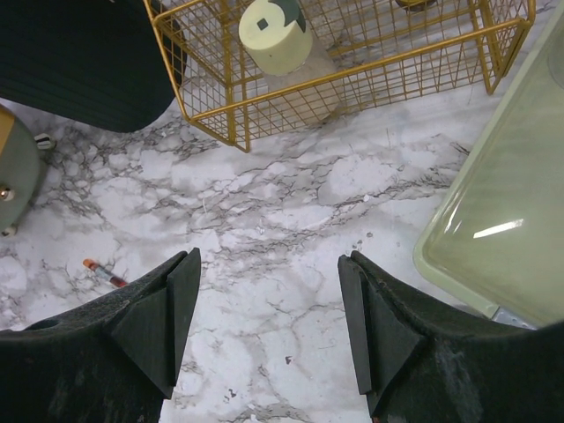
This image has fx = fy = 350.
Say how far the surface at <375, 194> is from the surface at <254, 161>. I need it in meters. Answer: 0.145 meters
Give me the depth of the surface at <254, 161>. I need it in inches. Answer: 15.9 inches
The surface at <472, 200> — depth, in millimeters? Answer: 314 millimeters
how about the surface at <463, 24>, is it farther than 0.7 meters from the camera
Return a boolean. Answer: False
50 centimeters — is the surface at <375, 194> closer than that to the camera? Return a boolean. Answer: True
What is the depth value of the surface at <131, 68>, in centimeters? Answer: 38.2 centimeters
